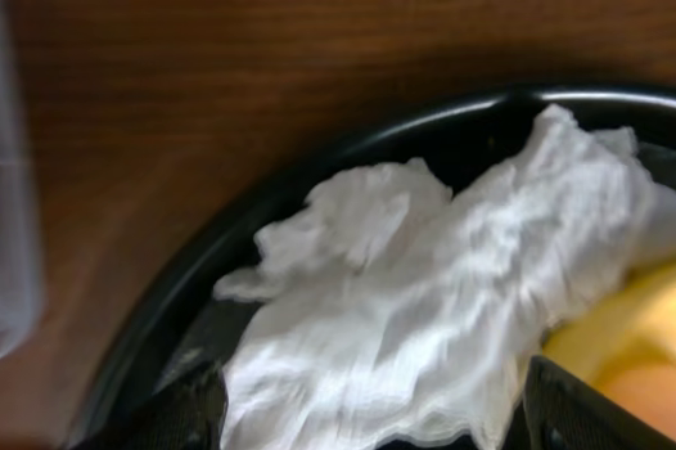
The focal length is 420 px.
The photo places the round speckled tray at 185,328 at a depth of 15.4 centimeters.
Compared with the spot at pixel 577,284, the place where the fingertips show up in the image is lower.
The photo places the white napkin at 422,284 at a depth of 11.7 centimeters.
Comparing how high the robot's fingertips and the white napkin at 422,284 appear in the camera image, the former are lower.
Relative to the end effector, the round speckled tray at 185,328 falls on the left.
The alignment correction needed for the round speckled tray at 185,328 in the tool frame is 7.1 centimeters to the left and 2.7 centimeters down.
